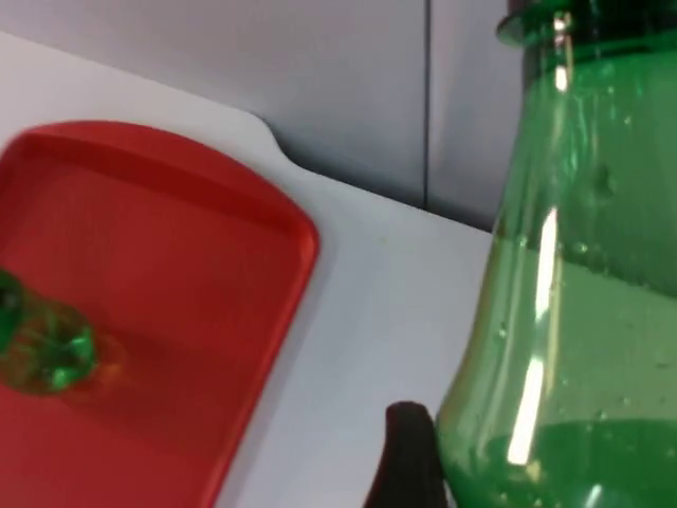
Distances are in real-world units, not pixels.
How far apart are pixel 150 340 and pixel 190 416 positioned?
0.06m

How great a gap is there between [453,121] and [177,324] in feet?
0.74

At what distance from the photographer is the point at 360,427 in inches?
16.05

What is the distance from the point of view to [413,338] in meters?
0.42

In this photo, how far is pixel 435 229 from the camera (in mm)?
447

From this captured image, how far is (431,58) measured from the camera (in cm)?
33.5

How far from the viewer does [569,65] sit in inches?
3.66

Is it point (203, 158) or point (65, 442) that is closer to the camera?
point (65, 442)

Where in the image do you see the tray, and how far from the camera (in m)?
(148, 307), 0.450 m

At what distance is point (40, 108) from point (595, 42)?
523 millimetres

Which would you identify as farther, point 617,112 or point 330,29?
point 330,29

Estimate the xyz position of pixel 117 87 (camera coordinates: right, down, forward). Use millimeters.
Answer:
(-176, -149, 523)

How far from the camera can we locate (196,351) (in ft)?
1.43

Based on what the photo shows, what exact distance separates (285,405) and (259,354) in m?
0.04

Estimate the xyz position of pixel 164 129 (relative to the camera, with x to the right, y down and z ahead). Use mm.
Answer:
(-134, -111, 504)

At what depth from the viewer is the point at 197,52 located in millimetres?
439

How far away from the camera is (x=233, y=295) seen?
1.460 feet

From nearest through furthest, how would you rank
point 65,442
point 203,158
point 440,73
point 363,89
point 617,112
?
point 617,112
point 440,73
point 363,89
point 65,442
point 203,158
